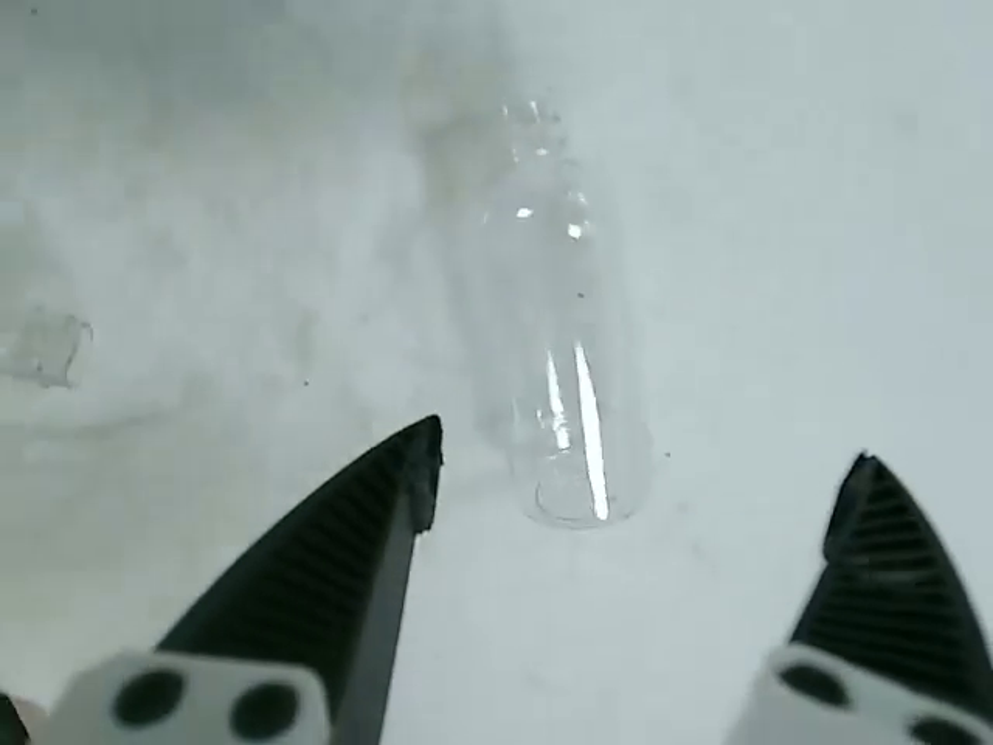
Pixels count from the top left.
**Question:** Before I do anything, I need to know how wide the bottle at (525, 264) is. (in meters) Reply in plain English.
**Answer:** The estimated width of the bottle at (525, 264) is 0.052 m.

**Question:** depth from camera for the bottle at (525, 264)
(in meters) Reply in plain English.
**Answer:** The bottle at (525, 264) is at a depth of 0.211 m.

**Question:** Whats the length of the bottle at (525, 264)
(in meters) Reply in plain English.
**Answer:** Physically, the bottle at (525, 264) is about 0.139 m in length.

